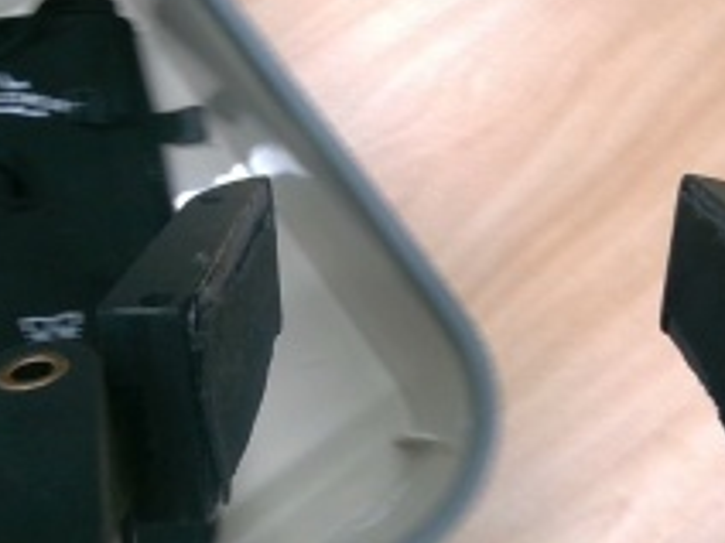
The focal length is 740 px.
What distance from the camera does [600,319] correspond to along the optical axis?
26.5cm

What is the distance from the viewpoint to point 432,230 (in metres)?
0.273

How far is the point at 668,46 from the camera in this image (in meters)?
0.296

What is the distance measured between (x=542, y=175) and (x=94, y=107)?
166mm

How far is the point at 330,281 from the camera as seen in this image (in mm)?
265

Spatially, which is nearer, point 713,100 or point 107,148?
point 107,148

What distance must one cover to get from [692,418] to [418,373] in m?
0.100

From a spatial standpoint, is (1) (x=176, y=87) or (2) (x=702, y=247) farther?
(1) (x=176, y=87)

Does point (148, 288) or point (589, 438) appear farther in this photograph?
point (589, 438)

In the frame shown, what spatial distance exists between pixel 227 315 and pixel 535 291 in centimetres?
19.9

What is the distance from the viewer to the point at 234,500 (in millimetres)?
245

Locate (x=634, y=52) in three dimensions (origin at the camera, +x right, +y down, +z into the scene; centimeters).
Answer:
(11.2, -9.0, 29.5)

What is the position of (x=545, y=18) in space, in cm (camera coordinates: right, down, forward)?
(7.6, -10.5, 29.8)

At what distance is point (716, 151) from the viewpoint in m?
0.284

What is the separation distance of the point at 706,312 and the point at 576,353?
0.172 meters

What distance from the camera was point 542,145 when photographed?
283mm

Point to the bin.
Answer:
(384, 281)

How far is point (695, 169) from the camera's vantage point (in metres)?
0.282
